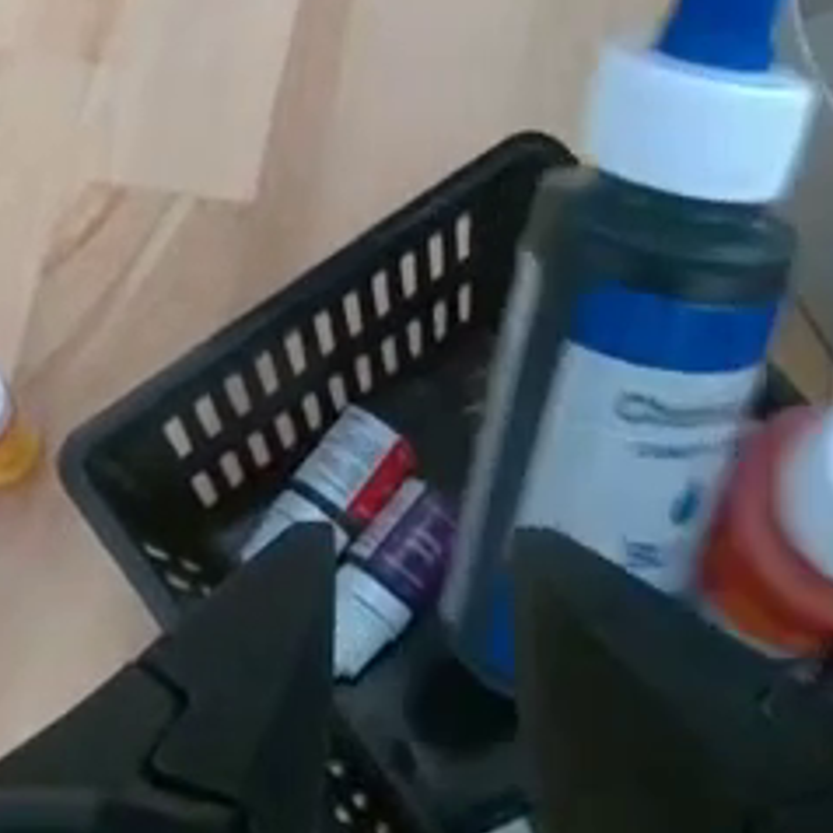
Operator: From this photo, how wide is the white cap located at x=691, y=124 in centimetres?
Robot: 1.5 centimetres.
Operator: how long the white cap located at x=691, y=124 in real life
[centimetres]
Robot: 2.6 centimetres.
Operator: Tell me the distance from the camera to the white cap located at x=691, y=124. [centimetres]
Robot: 13.7 centimetres.
